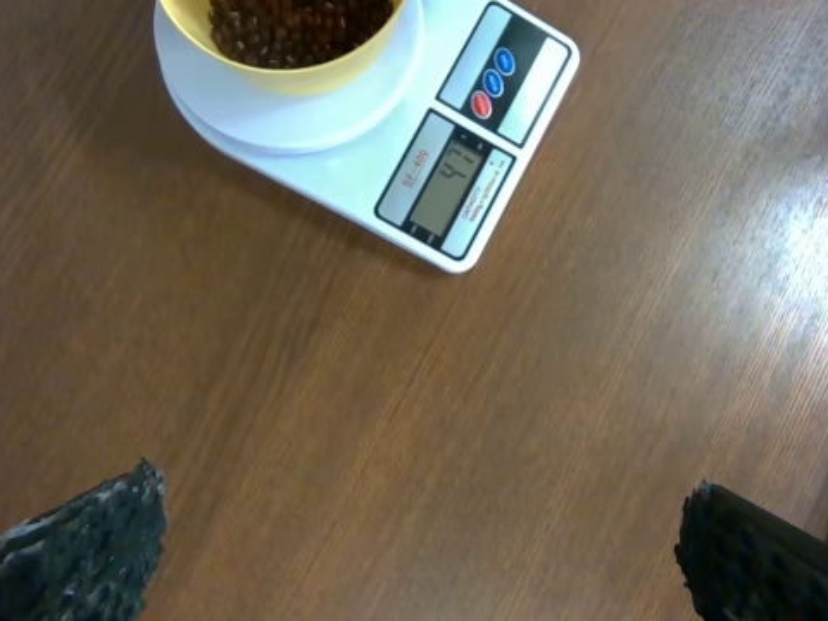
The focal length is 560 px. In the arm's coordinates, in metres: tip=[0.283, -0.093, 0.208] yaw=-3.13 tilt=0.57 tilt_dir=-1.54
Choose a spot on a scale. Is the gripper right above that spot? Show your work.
Scale: pixel (406, 149)
Going straight down, the gripper lands at: (433, 416)
Error right in the picture ~ -0.016 m
Error up in the picture ~ 0.144 m
Picture right, in the arm's axes = (cos(yaw), sin(yaw)) = (cos(-3.13), sin(-3.13)) = (-1.000, -0.012)
Picture up, in the arm's axes = (-sin(yaw), cos(yaw)) = (0.012, -1.000)
Move = error right * picture right + error up * picture up = -0.016 * (-1.000, -0.012) + 0.144 * (0.012, -1.000) = (0.018, -0.144) m
New position = tip + move = (0.283, -0.093) + (0.018, -0.144) = (0.301, -0.237) m
Length of the move = sqrt(0.018**2 + (-0.144)**2) = 0.145 m
Lined up (within 0.02 m)? 0.145 >= 0.02, so no
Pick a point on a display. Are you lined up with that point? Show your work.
Display: pixel (452, 178)
Going straight down, the gripper lands at: (433, 416)
Error right in the picture ~ 0.010 m
Error up in the picture ~ 0.130 m
Picture right, in the arm's axes = (cos(yaw), sin(yaw)) = (cos(-3.13), sin(-3.13)) = (-1.000, -0.012)
Picture up, in the arm's axes = (-sin(yaw), cos(yaw)) = (0.012, -1.000)
Move = error right * picture right + error up * picture up = 0.010 * (-1.000, -0.012) + 0.130 * (0.012, -1.000) = (-0.008, -0.130) m
New position = tip + move = (0.283, -0.093) + (-0.008, -0.130) = (0.275, -0.223) m
Length of the move = sqrt((-0.008)**2 + (-0.130)**2) = 0.130 m
Lined up (within 0.02 m)? 0.130 >= 0.02, so no
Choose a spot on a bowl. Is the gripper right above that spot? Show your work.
Bowl: pixel (311, 80)
Going straight down, the gripper lands at: (433, 416)
Error right in the picture ~ -0.057 m
Error up in the picture ~ 0.156 m
Picture right, in the arm's axes = (cos(yaw), sin(yaw)) = (cos(-3.13), sin(-3.13)) = (-1.000, -0.012)
Picture up, in the arm's axes = (-sin(yaw), cos(yaw)) = (0.012, -1.000)
Move = error right * picture right + error up * picture up = -0.057 * (-1.000, -0.012) + 0.156 * (0.012, -1.000) = (0.059, -0.155) m
New position = tip + move = (0.283, -0.093) + (0.059, -0.155) = (0.342, -0.248) m
Length of the move = sqrt(0.059**2 + (-0.155)**2) = 0.166 m
Lined up (within 0.02 m)? 0.166 >= 0.02, so no
